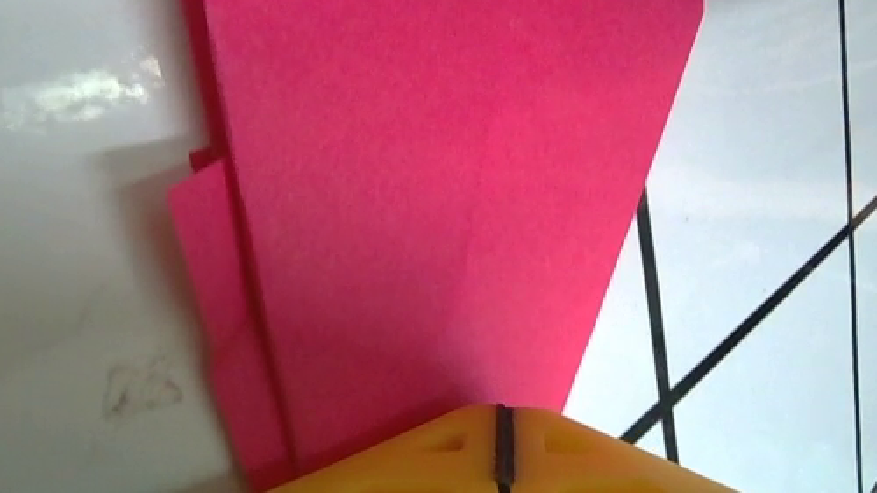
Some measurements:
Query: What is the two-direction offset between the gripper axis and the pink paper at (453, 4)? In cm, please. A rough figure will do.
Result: left by 1; up by 5
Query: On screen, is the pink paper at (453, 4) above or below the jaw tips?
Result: above
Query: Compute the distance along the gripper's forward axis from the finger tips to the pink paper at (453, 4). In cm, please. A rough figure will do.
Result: 2
